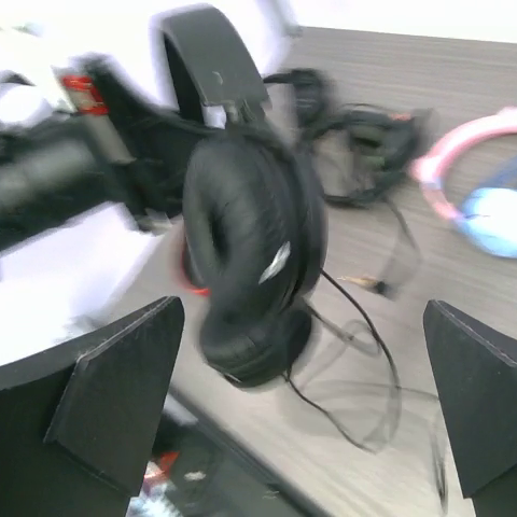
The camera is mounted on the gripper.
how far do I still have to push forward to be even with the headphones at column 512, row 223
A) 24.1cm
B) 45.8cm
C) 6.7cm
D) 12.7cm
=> A)
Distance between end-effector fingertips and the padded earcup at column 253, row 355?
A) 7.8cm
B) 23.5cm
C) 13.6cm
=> A)
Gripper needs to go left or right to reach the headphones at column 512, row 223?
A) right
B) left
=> A)
